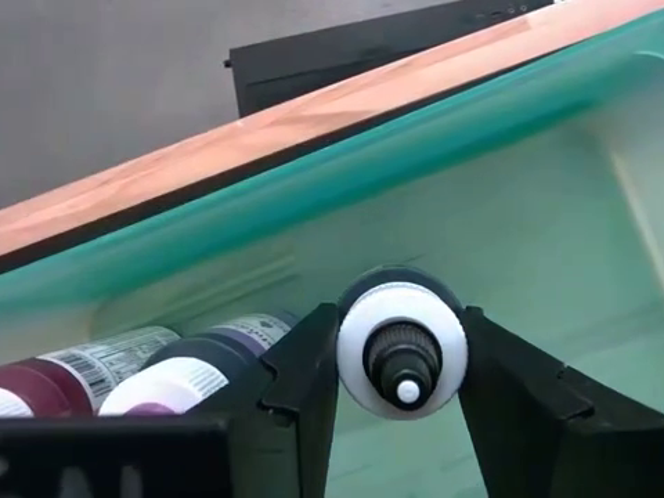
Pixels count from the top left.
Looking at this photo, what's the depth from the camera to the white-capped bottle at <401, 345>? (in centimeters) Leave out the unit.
8.5
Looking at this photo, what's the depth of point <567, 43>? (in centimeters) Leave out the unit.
17.1
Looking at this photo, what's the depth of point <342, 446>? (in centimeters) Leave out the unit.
18.5
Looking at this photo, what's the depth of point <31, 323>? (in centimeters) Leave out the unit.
18.0
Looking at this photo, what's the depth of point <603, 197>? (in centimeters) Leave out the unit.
17.3
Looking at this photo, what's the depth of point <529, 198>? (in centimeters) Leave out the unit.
17.8
